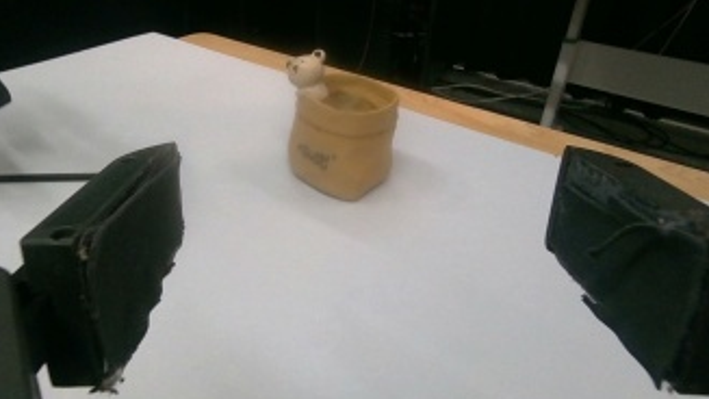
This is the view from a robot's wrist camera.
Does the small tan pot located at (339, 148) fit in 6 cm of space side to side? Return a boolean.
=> false
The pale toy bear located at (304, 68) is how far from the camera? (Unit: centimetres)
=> 34.2 cm
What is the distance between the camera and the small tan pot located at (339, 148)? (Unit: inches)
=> 13.5 in
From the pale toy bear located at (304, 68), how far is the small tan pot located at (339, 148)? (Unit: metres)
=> 0.063 m
